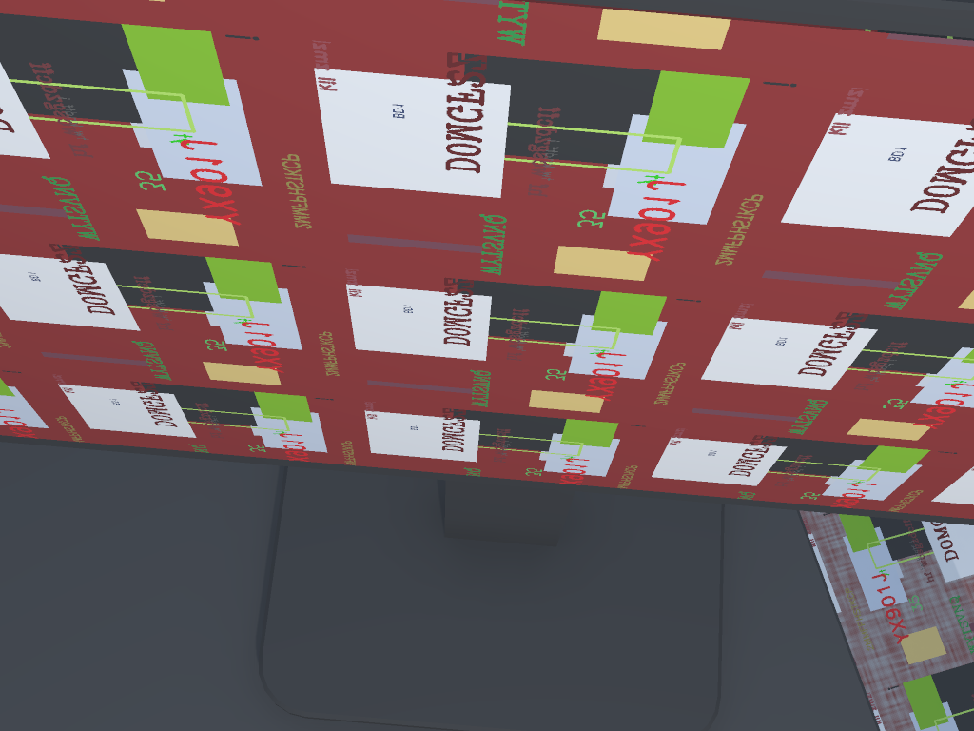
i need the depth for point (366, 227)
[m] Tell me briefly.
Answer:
0.348 metres, roughly.
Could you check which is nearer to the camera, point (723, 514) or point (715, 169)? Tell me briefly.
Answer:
Point (715, 169), I think.
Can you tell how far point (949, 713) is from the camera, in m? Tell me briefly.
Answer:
The camera is 1.513 metres from point (949, 713).
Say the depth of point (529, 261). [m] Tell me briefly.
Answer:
About 0.359 metres from the camera.
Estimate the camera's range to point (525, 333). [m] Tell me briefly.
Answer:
Estimated at 0.404 metres.
